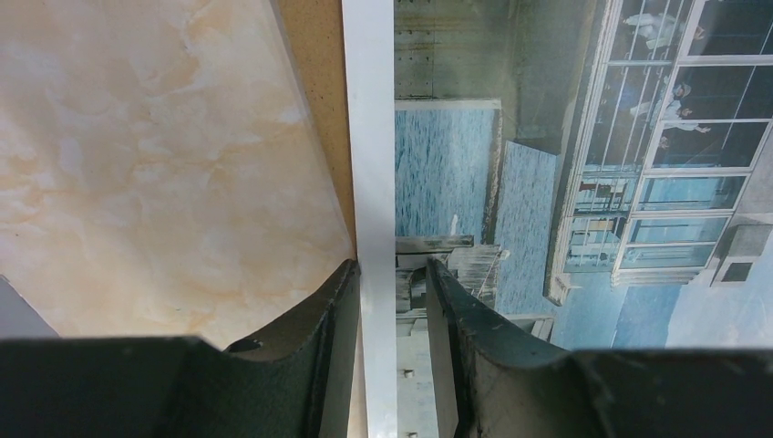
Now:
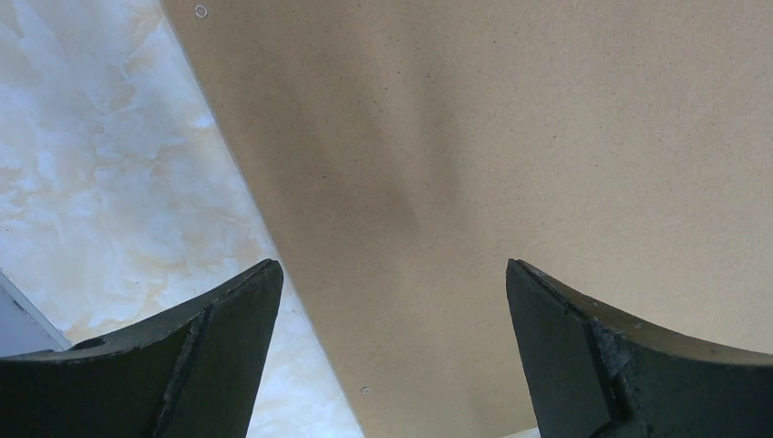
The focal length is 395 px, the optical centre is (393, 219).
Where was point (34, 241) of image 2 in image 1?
[50, 251]
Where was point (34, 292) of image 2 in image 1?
[48, 310]
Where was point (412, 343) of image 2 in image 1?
hidden
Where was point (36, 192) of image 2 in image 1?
[56, 191]
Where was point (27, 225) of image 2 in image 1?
[43, 231]
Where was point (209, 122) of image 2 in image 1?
[297, 118]
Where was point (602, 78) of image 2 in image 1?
out of view
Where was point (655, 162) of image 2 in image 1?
out of view
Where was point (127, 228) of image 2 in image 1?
[171, 245]
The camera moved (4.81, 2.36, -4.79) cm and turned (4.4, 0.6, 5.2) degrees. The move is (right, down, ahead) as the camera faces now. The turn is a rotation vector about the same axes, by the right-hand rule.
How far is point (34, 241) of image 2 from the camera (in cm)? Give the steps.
Same point in image 1: (50, 251)
Lens distortion: small
Without the rotation = (50, 251) rotated by (-4.4, -0.6, -5.2) degrees = (44, 314)
Disparity in y = 314 - 241 = 73 px
Pixels from centre = 314 - 219 = 95 px
Depth = (focal length * move down - pixels from centre * move ahead) / disparity = (395 * 2.36 - 95 * (-4.79)) / 73 = (932.2 - (-455.05)) / 73 = 1387.25 / 73 = 19.0 cm
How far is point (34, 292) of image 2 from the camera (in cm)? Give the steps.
Same point in image 1: (48, 310)
Lens distortion: small
Without the rotation = (48, 310) rotated by (-4.4, -0.6, -5.2) degrees = (44, 376)
Disparity in y = 376 - 292 = 84 px
Pixels from centre = 376 - 219 = 157 px
Depth = (focal length * move down - pixels from centre * move ahead) / disparity = (395 * 2.36 - 157 * (-4.79)) / 84 = (932.2 - (-752.03)) / 84 = 1684.23 / 84 = 20.1 cm
